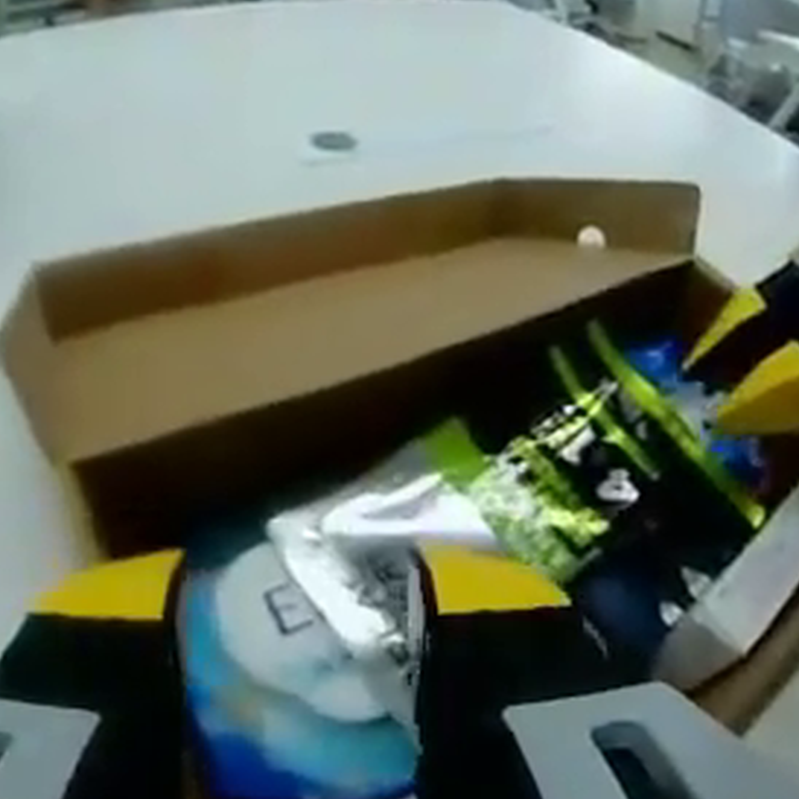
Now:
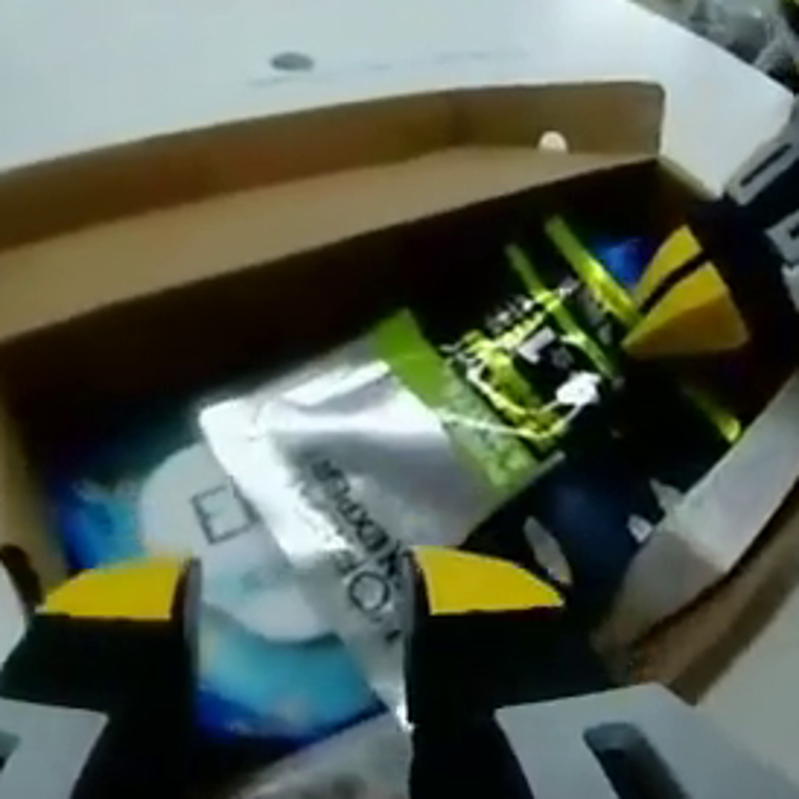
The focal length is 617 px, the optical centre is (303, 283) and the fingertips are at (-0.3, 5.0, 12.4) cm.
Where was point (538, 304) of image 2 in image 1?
[579, 408]
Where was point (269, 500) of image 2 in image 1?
[334, 597]
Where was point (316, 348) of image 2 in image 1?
[376, 454]
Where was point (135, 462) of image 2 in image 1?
[209, 558]
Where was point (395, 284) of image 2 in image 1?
[447, 395]
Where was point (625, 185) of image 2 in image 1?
[660, 286]
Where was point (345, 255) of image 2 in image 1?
[409, 373]
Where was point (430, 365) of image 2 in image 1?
[479, 472]
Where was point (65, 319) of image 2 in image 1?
[152, 438]
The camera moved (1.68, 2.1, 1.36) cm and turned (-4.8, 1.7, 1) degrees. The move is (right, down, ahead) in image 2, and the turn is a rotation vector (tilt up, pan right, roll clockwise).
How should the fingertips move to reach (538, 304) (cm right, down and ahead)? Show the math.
In image 1: (579, 408)
Lens distortion: too large to triangulate
Depth ≈ 21.6 cm
Right of the camera ≈ 8.7 cm
Down from the camera ≈ 0.8 cm
From the fingertips = (right, down, depth) - fingertips = (8.7, 0.8, 21.6) - (-0.3, 5.0, 12.4) = (9.0, -4.2, 9.2) cm
Is that point where the fingertips would close? no
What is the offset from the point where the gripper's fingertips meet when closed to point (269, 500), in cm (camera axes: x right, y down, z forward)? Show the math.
In image 1: (334, 597)
Lens distortion: too large to triangulate
Depth ≈ 18.0 cm
Right of the camera ≈ -1.0 cm
Down from the camera ≈ 6.6 cm
From the fingertips = (right, down, depth) - fingertips = (-1.0, 6.6, 18.0) - (-0.3, 5.0, 12.4) = (-0.7, 1.6, 5.6) cm
Is that point where the fingertips would close? no
